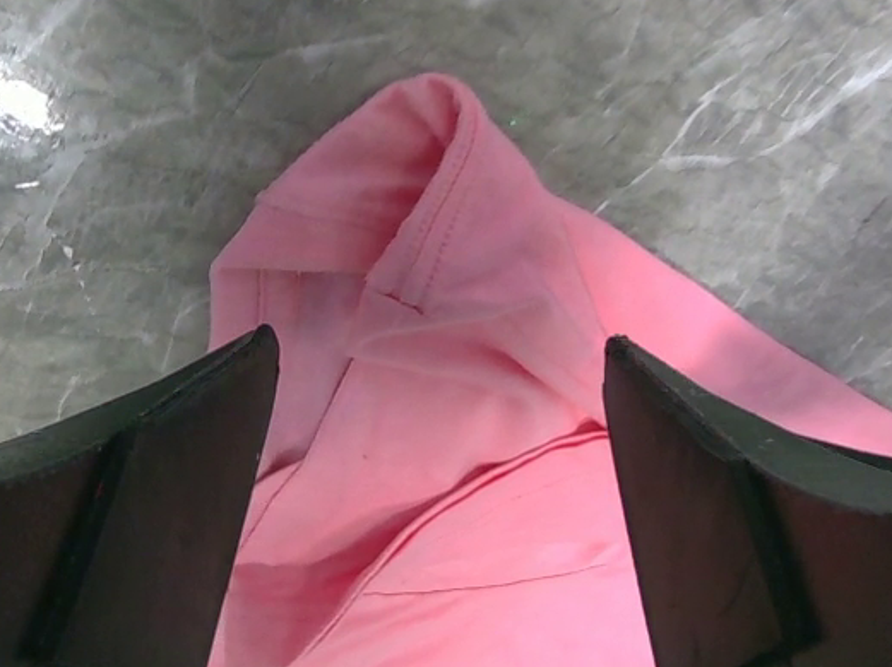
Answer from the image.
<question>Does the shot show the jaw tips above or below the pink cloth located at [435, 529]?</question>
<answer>above</answer>
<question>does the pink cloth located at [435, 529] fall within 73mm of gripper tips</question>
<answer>no</answer>
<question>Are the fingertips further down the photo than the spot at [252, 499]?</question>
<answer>no</answer>
